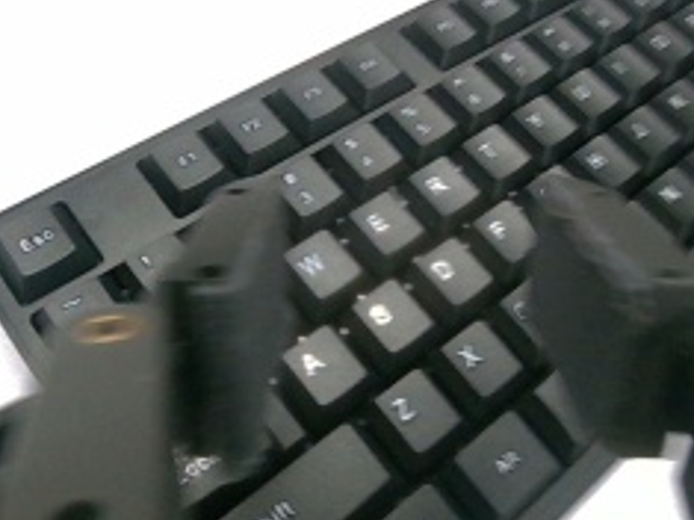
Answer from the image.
**Tell me the distance from the camera to the spot at pixel 450,190.
[A] 6.2 in [B] 3.3 in [C] 11.6 in**
A

**For the spot at pixel 98,60 and the spot at pixel 181,373, which is farther from the camera?
[A] the spot at pixel 181,373 [B] the spot at pixel 98,60**
B

**Please determine how far apart the spot at pixel 450,190 and the spot at pixel 618,72 are.
[A] 0.7 in [B] 1.4 in [C] 2.8 in**
C

